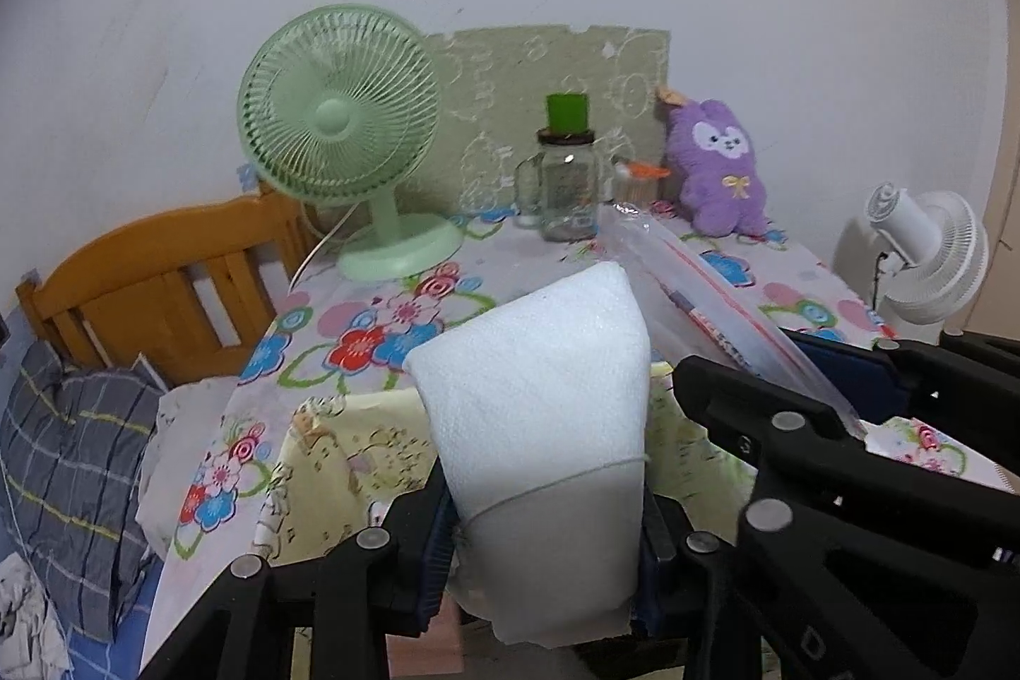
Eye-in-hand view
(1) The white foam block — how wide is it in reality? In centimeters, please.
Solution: 4.5
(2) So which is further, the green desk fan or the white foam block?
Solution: green desk fan
